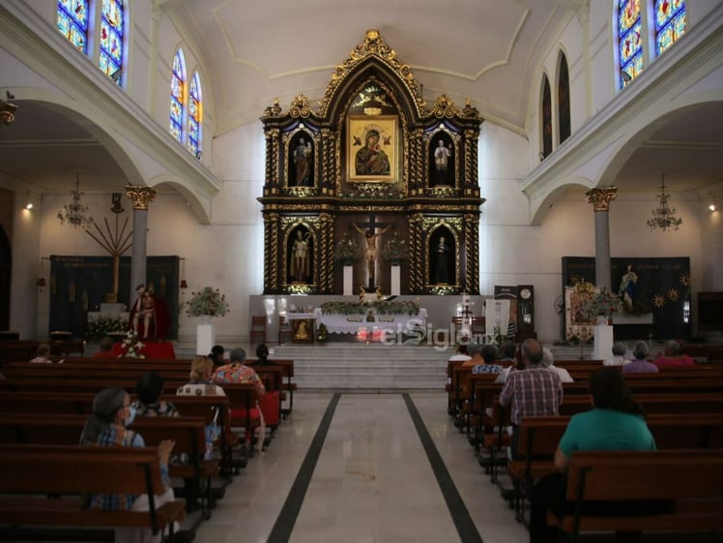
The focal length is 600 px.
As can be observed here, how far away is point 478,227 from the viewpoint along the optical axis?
21.2m

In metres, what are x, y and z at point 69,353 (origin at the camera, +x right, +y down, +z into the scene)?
(-6.79, 1.91, 14.11)

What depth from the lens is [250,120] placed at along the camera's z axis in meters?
21.6

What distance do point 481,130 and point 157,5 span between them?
38.3ft

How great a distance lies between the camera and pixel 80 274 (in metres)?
19.9

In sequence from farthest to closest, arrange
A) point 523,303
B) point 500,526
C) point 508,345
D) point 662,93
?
point 523,303, point 662,93, point 508,345, point 500,526

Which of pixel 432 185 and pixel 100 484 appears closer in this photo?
pixel 100 484

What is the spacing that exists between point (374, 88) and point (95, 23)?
11.3 m

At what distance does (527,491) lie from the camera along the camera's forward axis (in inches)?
182

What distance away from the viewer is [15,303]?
746 inches

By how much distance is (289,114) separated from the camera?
21.2 m

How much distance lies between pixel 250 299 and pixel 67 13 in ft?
35.0

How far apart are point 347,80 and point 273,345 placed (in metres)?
9.54

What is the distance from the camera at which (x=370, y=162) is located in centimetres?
2164

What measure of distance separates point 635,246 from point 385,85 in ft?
34.1

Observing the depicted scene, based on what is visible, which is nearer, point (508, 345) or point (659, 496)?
point (659, 496)

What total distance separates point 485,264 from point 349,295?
5.05 m

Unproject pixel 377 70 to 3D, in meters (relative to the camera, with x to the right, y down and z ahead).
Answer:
(0.57, -7.07, 21.12)

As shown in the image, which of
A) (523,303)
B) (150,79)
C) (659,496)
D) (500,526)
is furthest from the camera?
(523,303)

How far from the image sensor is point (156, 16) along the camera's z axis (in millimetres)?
15240

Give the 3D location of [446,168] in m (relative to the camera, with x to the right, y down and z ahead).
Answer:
(3.02, -3.66, 21.37)

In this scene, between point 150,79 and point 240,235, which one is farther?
point 240,235

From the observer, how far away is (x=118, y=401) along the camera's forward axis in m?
3.52
